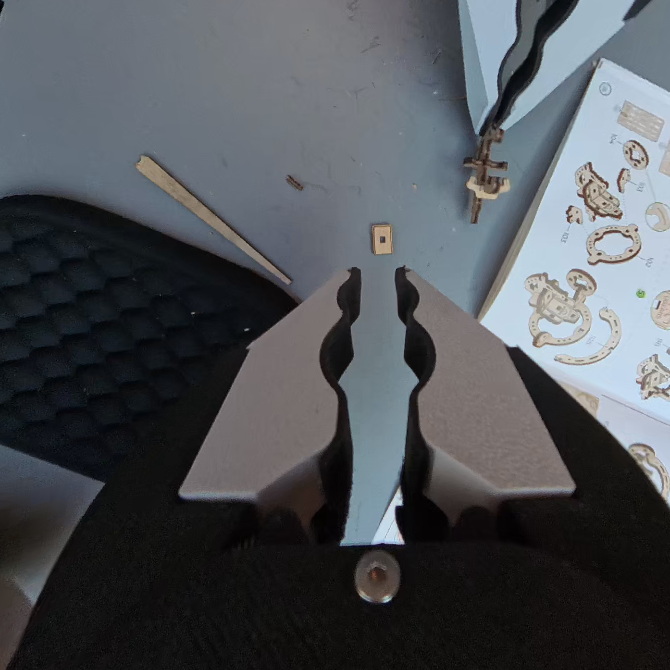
(1) Length of the straight line joining the thin wooden strip at 213,219 and the tiny wood scrap at 294,183?
Solution: 1.8 inches
(2) Find the depth of the tiny wood scrap at 294,183.
Solution: 7.7 inches
(3) Work out how far the thin wooden strip at 213,219 is from the camera's viewpoint.
Solution: 8.0 inches
(4) Say the depth of the spot at 443,454.
Solution: 2.7 inches
(5) dist the spot at 443,454 to the spot at 288,78?
Solution: 7.8 inches
(6) distance the spot at 388,105 and the spot at 104,237
Solution: 6.0 inches
(7) How far is the spot at 545,16 from where the picture was taken?
Solution: 5.1 inches
